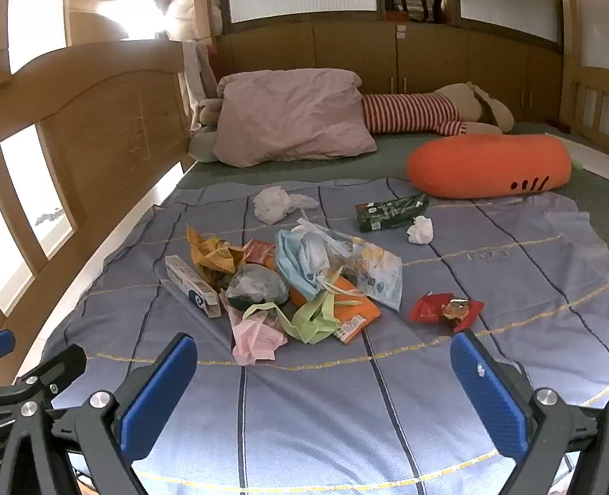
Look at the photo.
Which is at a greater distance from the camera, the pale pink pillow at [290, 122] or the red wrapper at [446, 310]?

the pale pink pillow

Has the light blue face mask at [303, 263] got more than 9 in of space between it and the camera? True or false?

true

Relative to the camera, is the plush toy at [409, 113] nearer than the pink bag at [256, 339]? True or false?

false

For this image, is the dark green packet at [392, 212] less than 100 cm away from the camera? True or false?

true

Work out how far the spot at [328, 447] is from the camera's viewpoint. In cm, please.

24.5 cm

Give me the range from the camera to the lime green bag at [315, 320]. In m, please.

0.348 m

